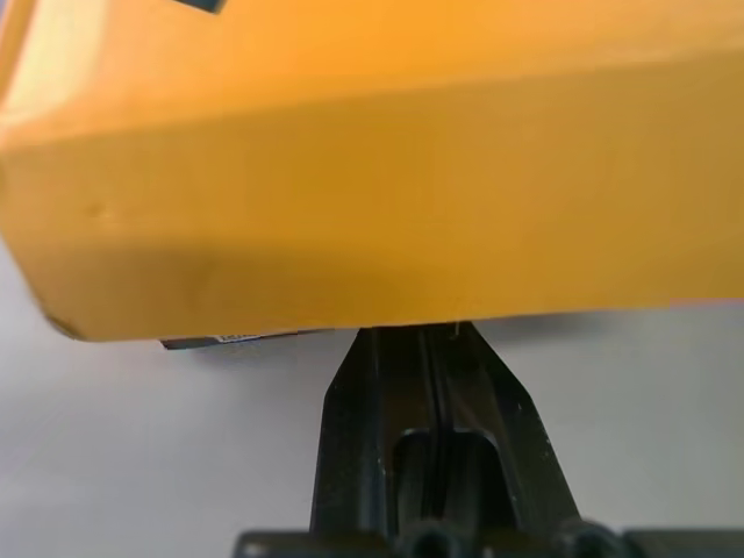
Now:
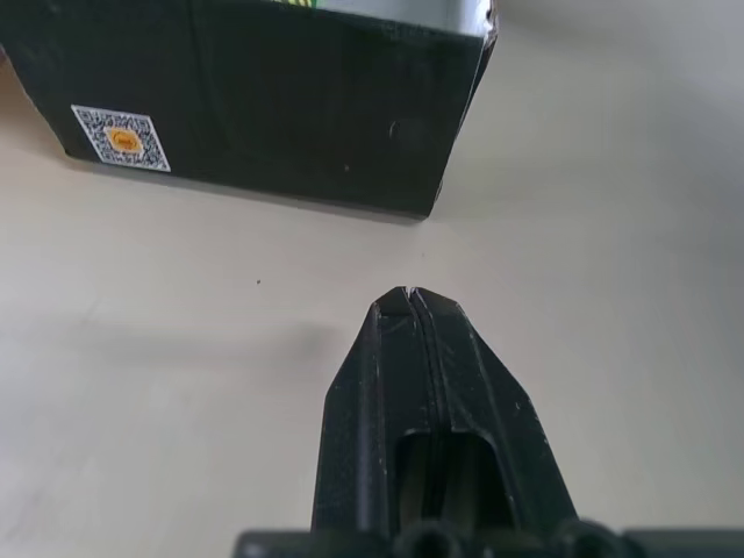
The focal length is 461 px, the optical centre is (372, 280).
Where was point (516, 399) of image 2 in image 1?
on the gripper
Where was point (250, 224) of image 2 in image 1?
hidden
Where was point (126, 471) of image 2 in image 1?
out of view
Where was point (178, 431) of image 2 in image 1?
out of view
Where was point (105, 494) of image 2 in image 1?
out of view
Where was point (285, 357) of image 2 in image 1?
out of view
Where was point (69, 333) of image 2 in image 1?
out of view
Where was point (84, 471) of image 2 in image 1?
out of view
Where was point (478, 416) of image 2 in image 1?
on the gripper
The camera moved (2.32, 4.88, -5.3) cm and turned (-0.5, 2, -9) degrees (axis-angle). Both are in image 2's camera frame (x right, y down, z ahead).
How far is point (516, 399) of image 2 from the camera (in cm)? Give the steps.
In image 1: it moves with the camera, so can't triangulate
Depth ~ 6.7 cm
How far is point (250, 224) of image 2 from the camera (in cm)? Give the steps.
In image 1: hidden, so can't triangulate
Depth ~ 15.4 cm
